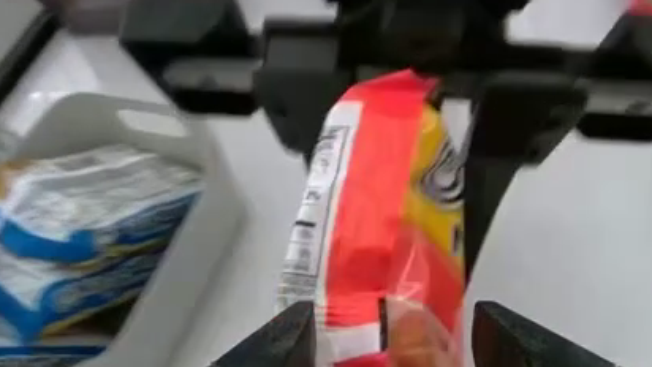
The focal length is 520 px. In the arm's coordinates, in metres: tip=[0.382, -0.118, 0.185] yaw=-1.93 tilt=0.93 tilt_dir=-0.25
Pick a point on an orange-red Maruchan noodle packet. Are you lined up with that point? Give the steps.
Orange-red Maruchan noodle packet: at (375, 238)
Where the gripper would land, going straight down: (398, 331)
Offset right in the picture ≈ -0.002 m
Offset up in the picture ≈ 0.017 m
Picture right, in the arm's axes = (cos(yaw), sin(yaw)) = (cos(-1.93), sin(-1.93)) = (-0.352, -0.936)
Picture up, in the arm's axes = (-sin(yaw), cos(yaw)) = (0.936, -0.352)
Move = offset right × picture right + offset up × picture up = -0.002 × (-0.352, -0.936) + 0.017 × (0.936, -0.352) = (0.017, -0.004) m
New position = tip + move = (0.382, -0.118) + (0.017, -0.004) = (0.399, -0.122) m
Length of the move = √(0.017² + (-0.004)²) = 0.017 m
Lined up (within 0.02 m)? 0.017 < 0.02, so yes
